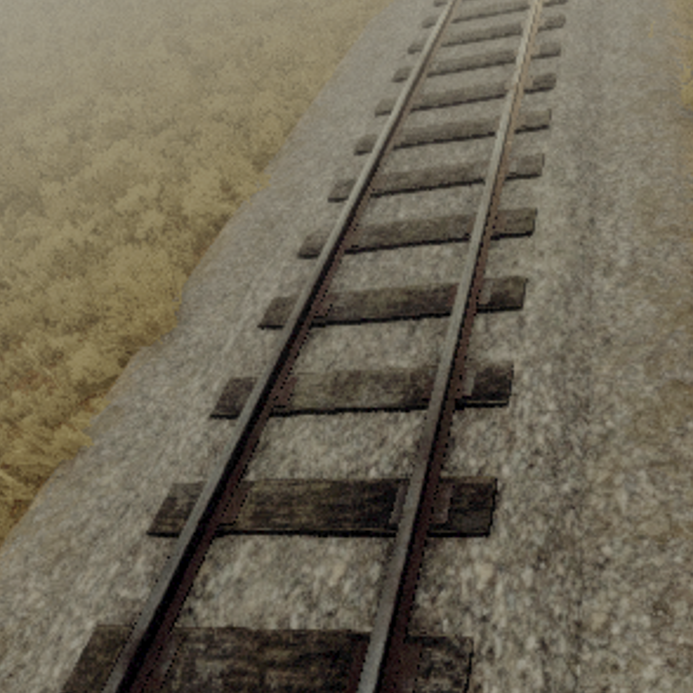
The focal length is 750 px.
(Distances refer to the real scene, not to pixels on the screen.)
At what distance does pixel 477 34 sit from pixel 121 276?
6760 millimetres

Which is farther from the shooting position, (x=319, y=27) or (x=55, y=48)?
(x=55, y=48)

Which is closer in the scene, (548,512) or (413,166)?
(548,512)

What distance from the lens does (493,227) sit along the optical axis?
7.17 m

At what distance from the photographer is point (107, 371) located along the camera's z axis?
27.4ft

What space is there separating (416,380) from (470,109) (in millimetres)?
4916

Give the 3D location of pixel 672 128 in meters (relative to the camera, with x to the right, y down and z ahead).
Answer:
(3.72, -2.48, 7.90)

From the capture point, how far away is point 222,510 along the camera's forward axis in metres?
5.69

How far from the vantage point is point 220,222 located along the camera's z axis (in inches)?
405

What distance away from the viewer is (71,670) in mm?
5270

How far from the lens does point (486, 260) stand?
22.4ft

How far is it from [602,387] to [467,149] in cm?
414

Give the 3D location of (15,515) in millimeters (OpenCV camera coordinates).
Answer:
(-2875, 1453, 7588)

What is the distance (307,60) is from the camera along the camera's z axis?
1364 cm

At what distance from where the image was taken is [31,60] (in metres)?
19.5

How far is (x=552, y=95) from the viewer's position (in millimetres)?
9022

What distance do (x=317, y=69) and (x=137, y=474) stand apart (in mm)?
8323

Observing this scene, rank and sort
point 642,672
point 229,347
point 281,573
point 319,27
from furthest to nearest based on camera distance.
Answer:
point 319,27 > point 229,347 > point 281,573 > point 642,672

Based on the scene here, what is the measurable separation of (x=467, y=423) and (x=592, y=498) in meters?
1.07

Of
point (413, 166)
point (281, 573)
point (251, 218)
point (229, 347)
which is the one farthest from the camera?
point (251, 218)

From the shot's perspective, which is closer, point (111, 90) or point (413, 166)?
point (413, 166)

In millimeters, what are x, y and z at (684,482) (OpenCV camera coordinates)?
(2219, 881, 4738)

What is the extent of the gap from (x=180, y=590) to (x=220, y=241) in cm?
494
